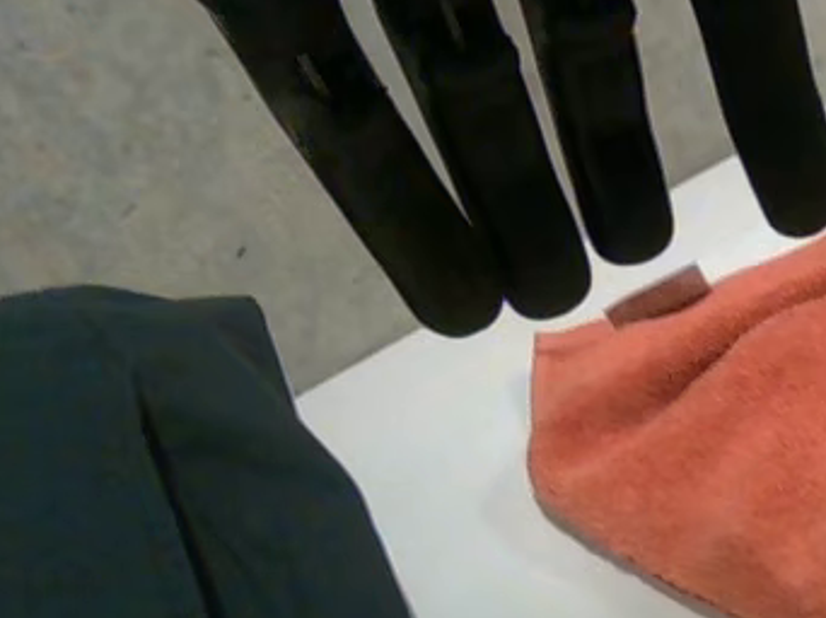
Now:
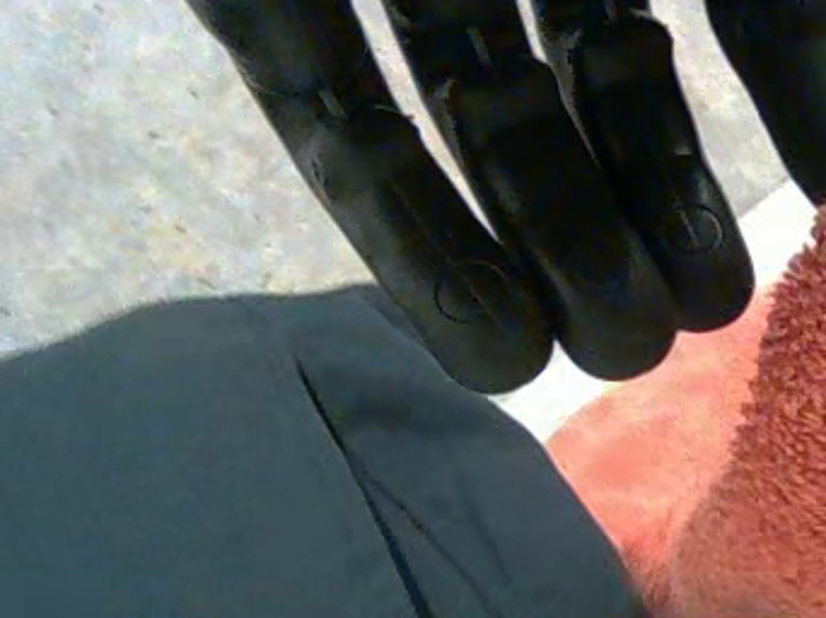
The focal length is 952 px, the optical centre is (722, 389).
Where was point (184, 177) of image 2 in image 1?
[50, 94]
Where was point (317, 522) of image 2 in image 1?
[143, 567]
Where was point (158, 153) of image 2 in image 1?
[24, 65]
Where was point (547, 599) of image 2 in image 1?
out of view
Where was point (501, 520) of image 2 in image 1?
[311, 573]
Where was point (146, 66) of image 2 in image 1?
out of view
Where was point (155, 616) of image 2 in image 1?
out of view
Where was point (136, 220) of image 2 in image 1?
out of view
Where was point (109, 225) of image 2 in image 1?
out of view
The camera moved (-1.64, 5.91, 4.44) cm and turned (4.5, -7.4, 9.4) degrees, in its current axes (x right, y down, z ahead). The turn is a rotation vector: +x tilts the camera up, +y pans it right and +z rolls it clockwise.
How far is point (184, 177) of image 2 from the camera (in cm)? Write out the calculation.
In image 1: (50, 94)
Lens distortion: too large to triangulate
Estimated depth ≈ 56.2 cm
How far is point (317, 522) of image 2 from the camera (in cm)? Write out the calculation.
In image 1: (143, 567)
Lens distortion: small
Without the rotation = (143, 567) rotated by (-4.5, 7.4, -9.4) degrees = (330, 710)
Disparity in y = 710 - 522 = 188 px
Pixels from centre = 710 - 389 = 321 px
Depth = (focal length × move down - pixels from centre × move ahead) / disparity = (952 × 5.91 - 321 × 4.44) / 188 = (5626.32 - 1425.24) / 188 = 4201.08 / 188 = 22.3 cm
